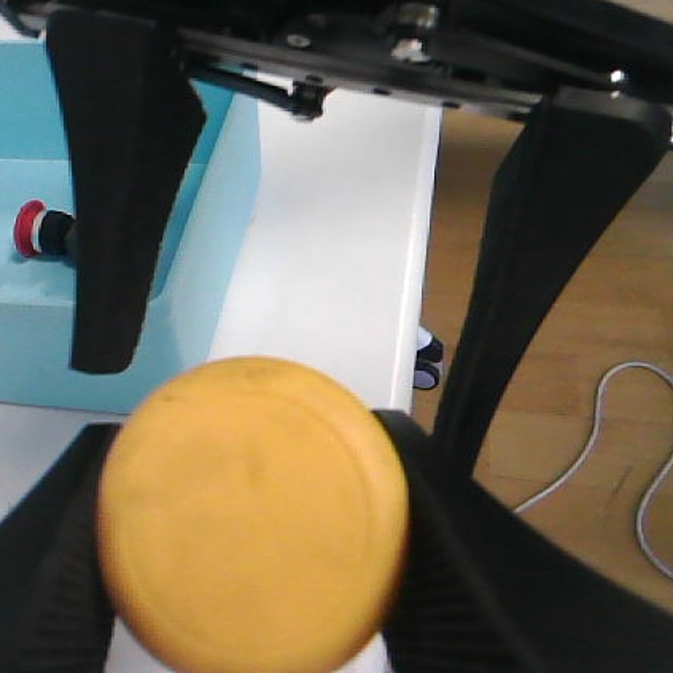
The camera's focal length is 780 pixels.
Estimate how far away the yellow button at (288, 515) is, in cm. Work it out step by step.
True span ≈ 3.5 cm
Edge pixels: (97, 515), (406, 515)
Span in pixels = 406 - 97 = 309 px
Depth = focal length × true span / span in pixels = 780 × 3.5 / 309 = 8.8 cm
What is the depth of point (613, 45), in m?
0.14
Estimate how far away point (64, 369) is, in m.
0.40
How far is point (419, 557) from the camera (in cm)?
8.9
